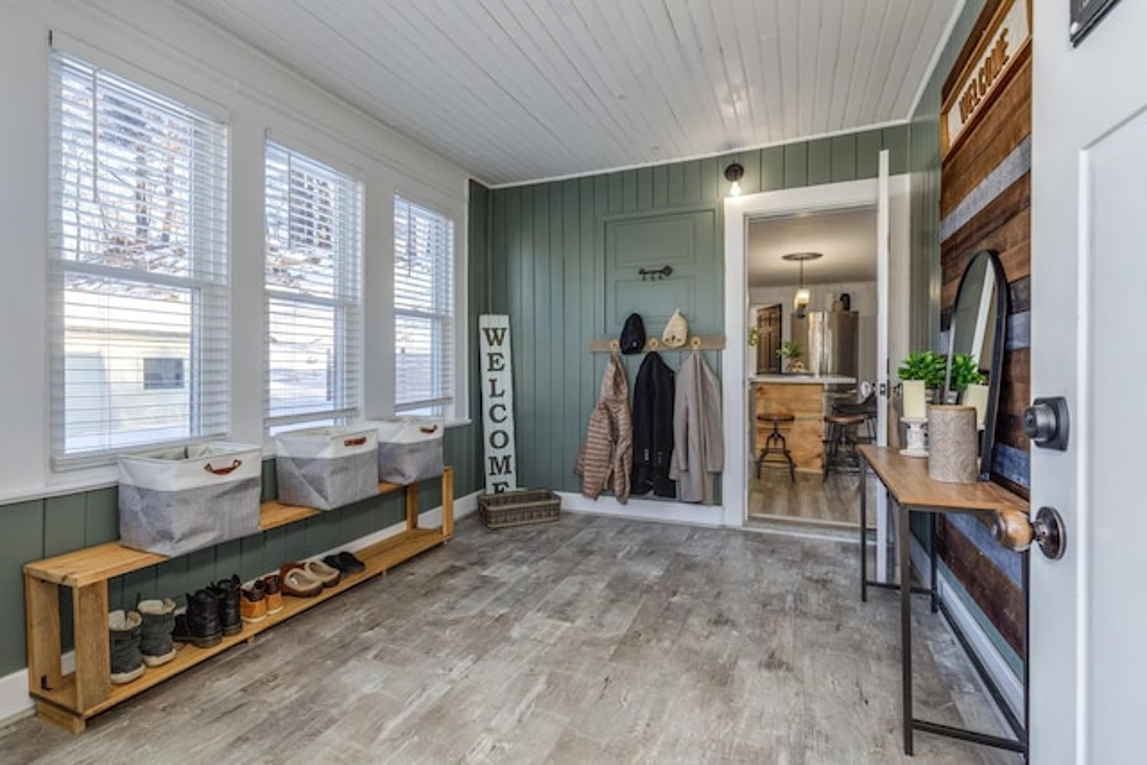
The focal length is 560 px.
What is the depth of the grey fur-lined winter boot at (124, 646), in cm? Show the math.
Edges: (124, 609), (127, 682)
Physical span parallel to the image plane ≈ 25.2 cm
Apparent span = √((127 − 124)² + (682 − 609)²) = 73 px
Distance = focal length × physical span / apparent span = 560 × 25.2 / 73 = 193.3 cm
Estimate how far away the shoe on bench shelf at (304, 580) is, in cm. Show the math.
Edges: (280, 584), (323, 584)
Physical span parallel to the image plane ≈ 20.1 cm
Apparent span = 323 − 280 = 43 px
Distance = focal length × physical span / apparent span = 560 × 20.1 / 43 = 261.8 cm
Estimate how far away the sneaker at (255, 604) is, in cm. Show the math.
Edges: (252, 581), (253, 622)
Physical span parallel to the image plane ≈ 17.6 cm
Apparent span = √((253 − 252)² + (622 − 581)²) = 41 px
Distance = focal length × physical span / apparent span = 560 × 17.6 / 41 = 240.4 cm
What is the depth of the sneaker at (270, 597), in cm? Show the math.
Edges: (270, 574), (276, 614)
Physical span parallel to the image plane ≈ 17.7 cm
Apparent span = √((276 − 270)² + (614 − 574)²) = 40 px
Distance = focal length × physical span / apparent span = 560 × 17.7 / 40 = 247.8 cm
